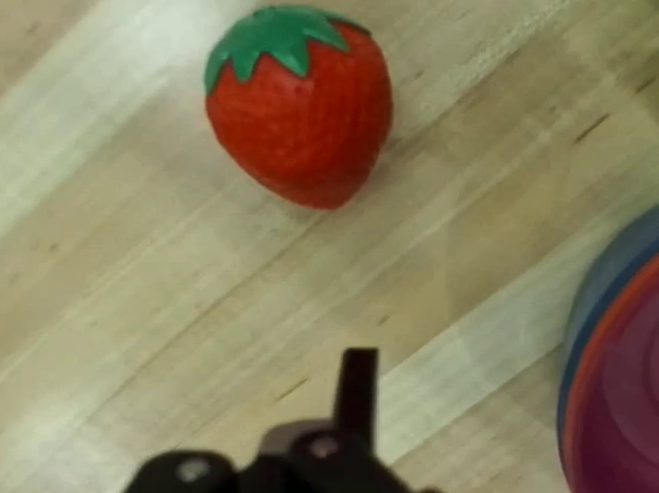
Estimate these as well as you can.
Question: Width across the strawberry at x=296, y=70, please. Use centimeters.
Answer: 4.5 centimetres

